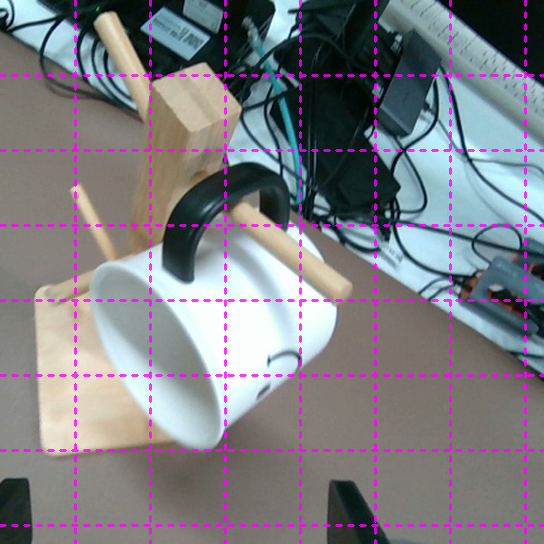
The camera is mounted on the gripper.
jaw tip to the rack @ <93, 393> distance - 31 centimetres
